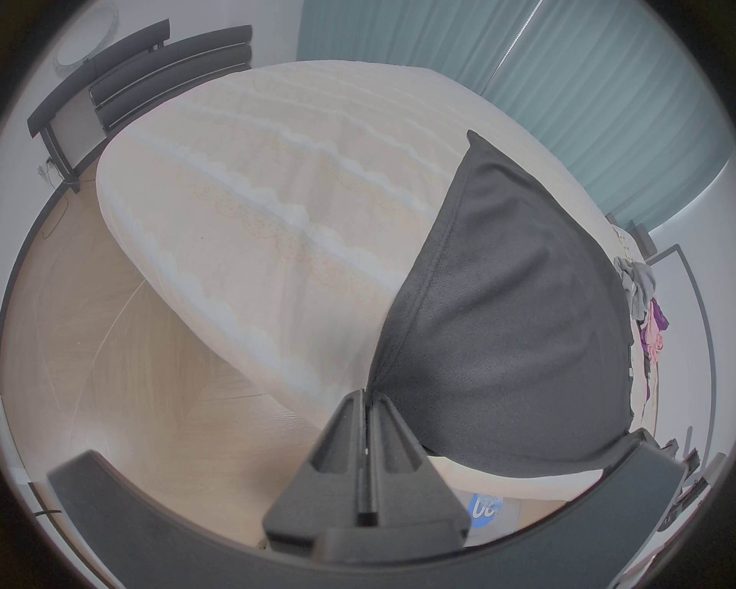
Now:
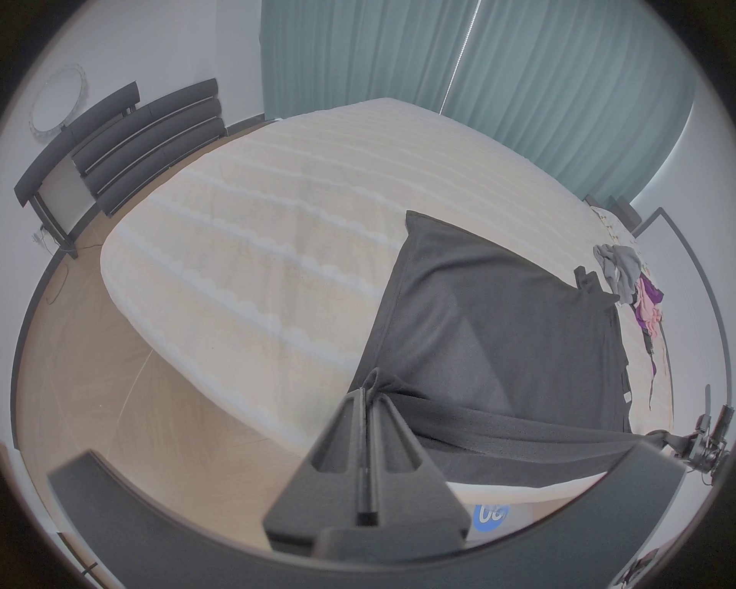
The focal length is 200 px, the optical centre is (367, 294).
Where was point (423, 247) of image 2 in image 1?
[480, 187]
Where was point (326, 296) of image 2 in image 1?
[370, 201]
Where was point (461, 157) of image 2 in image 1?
[505, 134]
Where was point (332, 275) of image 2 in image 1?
[379, 182]
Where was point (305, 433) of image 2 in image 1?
[318, 378]
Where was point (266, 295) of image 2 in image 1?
[292, 184]
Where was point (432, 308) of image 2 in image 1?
[492, 246]
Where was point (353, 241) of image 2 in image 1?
[404, 160]
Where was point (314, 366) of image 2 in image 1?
[346, 279]
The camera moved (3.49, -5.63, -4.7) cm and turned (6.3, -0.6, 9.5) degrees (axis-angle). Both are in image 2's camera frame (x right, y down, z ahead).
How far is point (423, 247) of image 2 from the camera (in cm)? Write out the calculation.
In image 1: (480, 187)
Lens distortion: too large to triangulate
Depth ≈ 24.1 cm
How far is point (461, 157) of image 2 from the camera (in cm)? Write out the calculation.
In image 1: (505, 134)
Lens distortion: too large to triangulate
Depth ≈ 48.0 cm
